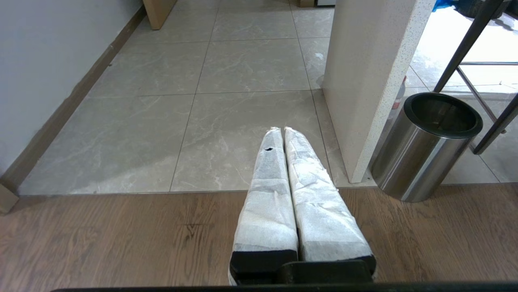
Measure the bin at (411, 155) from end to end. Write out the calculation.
Physical size ≈ 36.9 cm
Opposite edges: (384, 191), (456, 98)
Size in the image = √((456 - 384)² + (191 - 98)²) = 118 px
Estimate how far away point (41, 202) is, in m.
0.964
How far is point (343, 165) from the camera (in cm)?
103.8
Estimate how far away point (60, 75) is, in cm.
125.7
